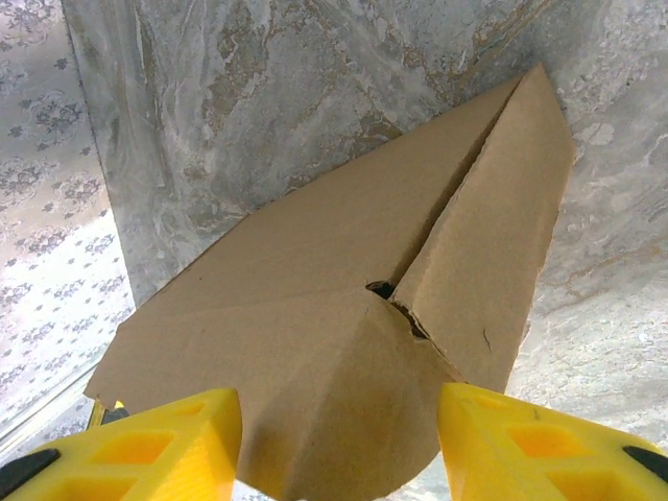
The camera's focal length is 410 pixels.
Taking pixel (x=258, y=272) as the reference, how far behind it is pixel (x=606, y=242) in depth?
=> 3.0 cm
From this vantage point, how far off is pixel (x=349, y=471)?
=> 9.3 cm
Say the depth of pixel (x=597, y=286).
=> 24.0 cm
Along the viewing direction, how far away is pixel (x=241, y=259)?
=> 24.0 cm
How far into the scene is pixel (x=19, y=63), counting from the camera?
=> 39.3 cm
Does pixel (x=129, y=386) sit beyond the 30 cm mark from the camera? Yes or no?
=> No
